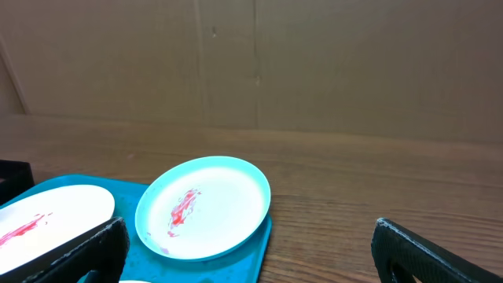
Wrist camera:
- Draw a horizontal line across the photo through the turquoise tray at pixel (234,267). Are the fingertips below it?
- No.
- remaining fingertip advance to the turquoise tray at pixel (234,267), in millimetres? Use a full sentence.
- The along-axis distance from the fingertips to the turquoise tray at pixel (234,267) works out to 129 millimetres.
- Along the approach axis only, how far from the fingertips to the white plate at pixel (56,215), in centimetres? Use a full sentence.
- The axial distance from the jaws to the white plate at pixel (56,215) is 22.5 centimetres.
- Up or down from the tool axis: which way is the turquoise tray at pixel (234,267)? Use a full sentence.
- In gripper coordinates, the vertical direction toward the turquoise tray at pixel (234,267) is down.
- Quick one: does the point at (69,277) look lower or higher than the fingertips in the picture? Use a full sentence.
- The point at (69,277) is lower in the picture.
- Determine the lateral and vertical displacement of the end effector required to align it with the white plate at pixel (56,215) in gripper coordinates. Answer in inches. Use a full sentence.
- The sideways and vertical offset from the gripper's axis to the white plate at pixel (56,215) is 11.5 inches left and 7.4 inches down.
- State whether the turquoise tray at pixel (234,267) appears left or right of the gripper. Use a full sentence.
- To center on the turquoise tray at pixel (234,267), the arm must translate left.
